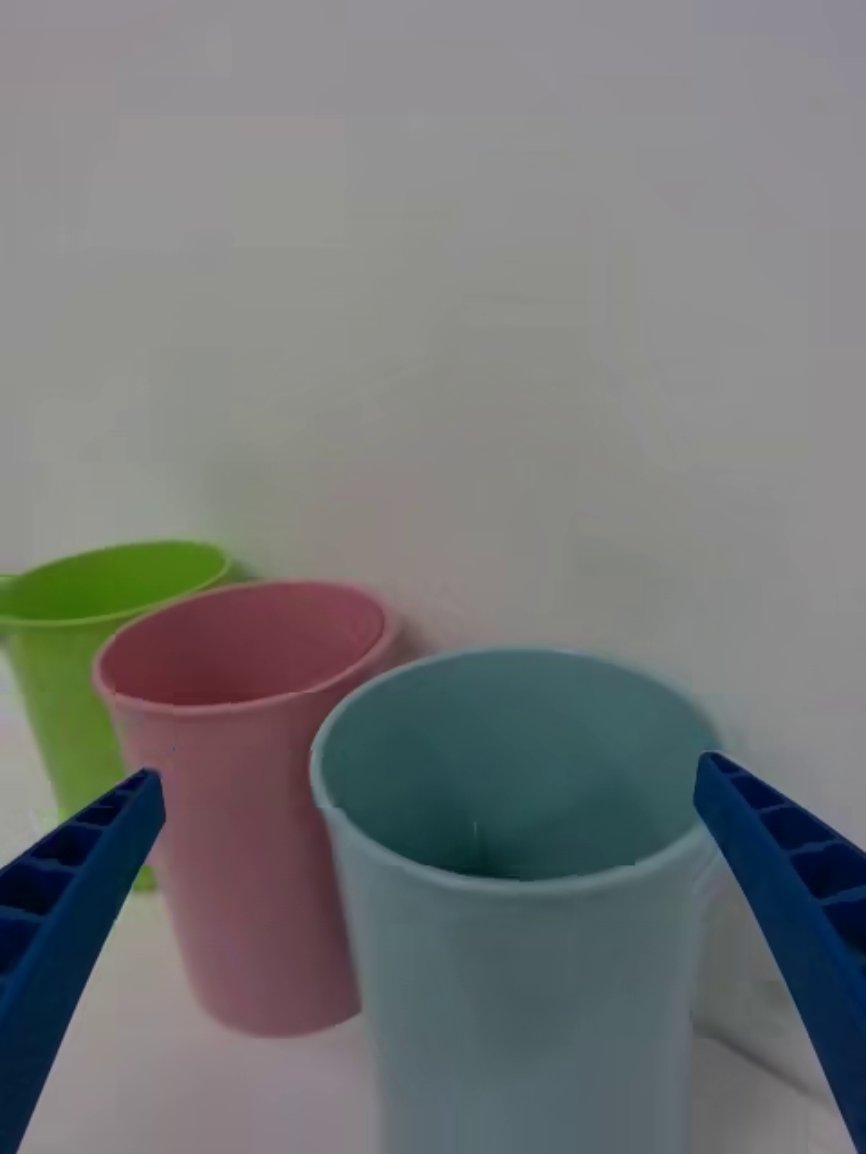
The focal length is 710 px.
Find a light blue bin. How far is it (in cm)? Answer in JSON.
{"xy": [491, 826], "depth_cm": 38.5}
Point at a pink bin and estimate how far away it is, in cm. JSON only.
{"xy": [230, 707], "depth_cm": 31.8}
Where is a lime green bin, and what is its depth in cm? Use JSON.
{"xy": [53, 626], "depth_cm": 42.8}
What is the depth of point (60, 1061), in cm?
39.7
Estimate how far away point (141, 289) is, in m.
0.528
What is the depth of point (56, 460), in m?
0.731
